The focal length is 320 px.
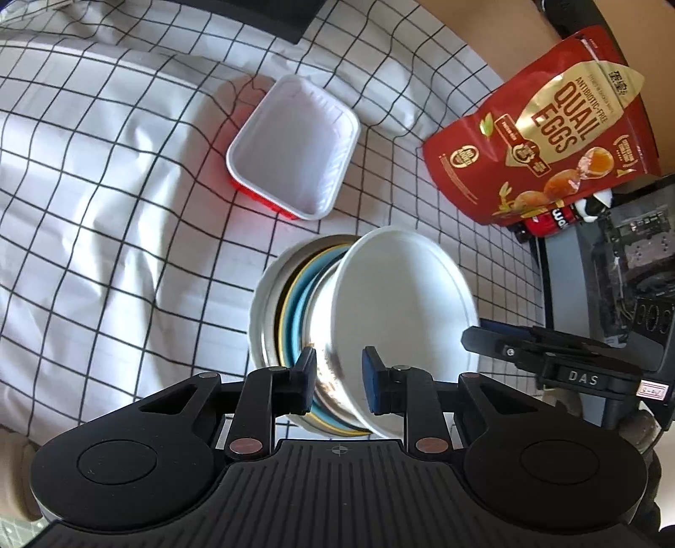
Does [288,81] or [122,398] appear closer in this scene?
[122,398]

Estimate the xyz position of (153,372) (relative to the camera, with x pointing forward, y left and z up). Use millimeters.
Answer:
(213, 150, -75)

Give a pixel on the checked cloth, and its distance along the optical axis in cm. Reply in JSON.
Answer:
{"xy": [106, 202], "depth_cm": 20.6}

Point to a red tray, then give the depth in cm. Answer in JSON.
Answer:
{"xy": [295, 148], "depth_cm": 34.4}

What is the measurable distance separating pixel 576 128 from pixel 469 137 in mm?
157

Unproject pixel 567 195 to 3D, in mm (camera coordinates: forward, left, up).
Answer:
(421, -382, 139)

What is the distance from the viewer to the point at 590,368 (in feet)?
0.479

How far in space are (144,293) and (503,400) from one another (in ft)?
0.834

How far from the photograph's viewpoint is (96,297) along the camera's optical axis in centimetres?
20.3

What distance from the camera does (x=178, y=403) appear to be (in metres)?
0.079

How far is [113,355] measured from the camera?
0.202 metres

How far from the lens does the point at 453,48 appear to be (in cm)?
35.3

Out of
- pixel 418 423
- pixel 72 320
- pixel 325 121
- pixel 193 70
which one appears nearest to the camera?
pixel 418 423

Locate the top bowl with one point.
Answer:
[405, 312]

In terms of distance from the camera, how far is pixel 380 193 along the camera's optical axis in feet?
1.327

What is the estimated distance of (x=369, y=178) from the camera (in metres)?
0.399

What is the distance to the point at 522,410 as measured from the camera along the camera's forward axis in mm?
71

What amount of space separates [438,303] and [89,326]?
278 mm

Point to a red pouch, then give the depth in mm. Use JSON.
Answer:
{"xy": [544, 127], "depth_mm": 308}

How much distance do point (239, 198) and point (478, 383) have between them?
0.909ft

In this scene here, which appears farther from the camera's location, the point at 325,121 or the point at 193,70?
the point at 325,121
